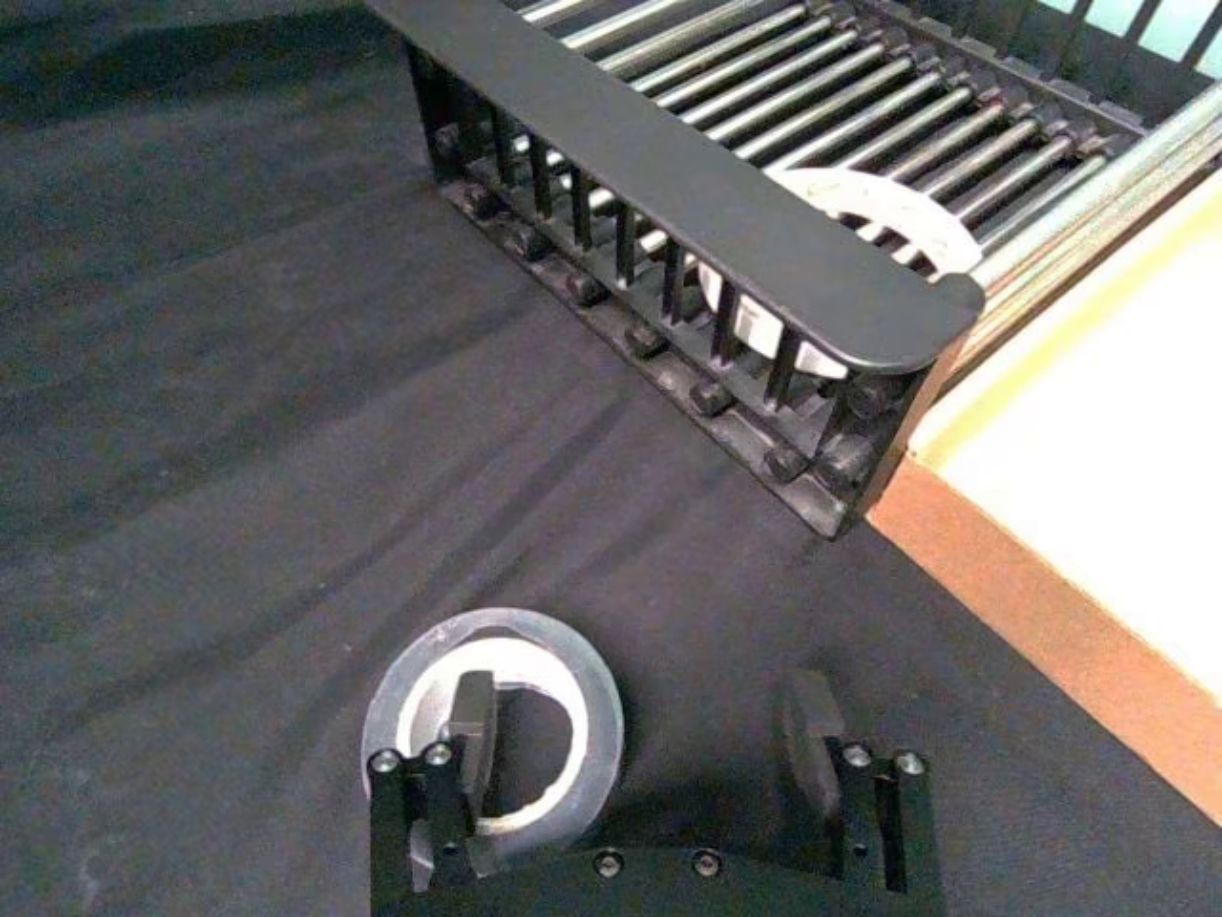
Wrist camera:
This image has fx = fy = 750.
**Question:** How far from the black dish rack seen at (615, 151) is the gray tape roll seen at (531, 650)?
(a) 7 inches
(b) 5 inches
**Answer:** b

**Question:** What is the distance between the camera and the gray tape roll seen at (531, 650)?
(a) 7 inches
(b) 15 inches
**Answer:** a

